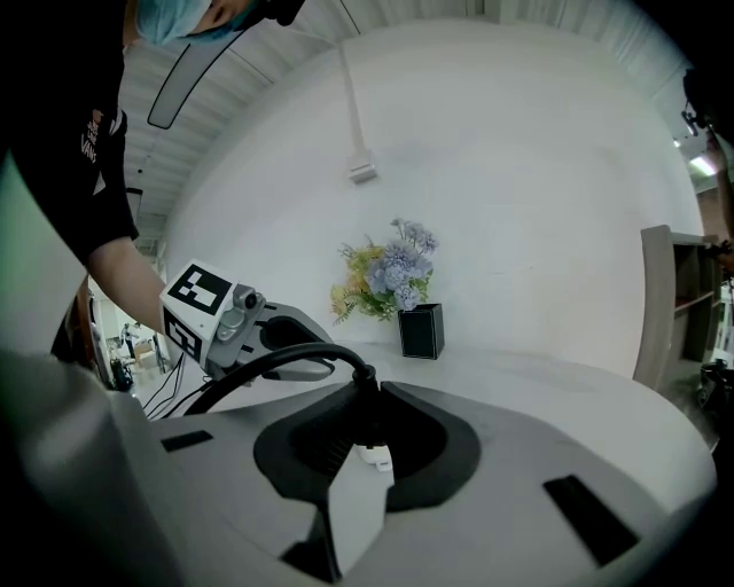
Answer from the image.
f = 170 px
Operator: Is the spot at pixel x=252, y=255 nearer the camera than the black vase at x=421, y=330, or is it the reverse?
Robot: the black vase at x=421, y=330
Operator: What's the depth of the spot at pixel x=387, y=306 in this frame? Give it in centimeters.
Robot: about 41.6 centimeters
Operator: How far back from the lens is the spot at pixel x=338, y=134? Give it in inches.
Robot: about 21.3 inches
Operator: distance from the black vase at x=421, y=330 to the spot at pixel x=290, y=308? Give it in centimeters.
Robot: about 29.1 centimeters
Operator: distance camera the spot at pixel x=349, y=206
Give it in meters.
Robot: about 0.550 meters
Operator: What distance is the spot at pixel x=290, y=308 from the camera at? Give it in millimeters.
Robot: about 227 millimeters
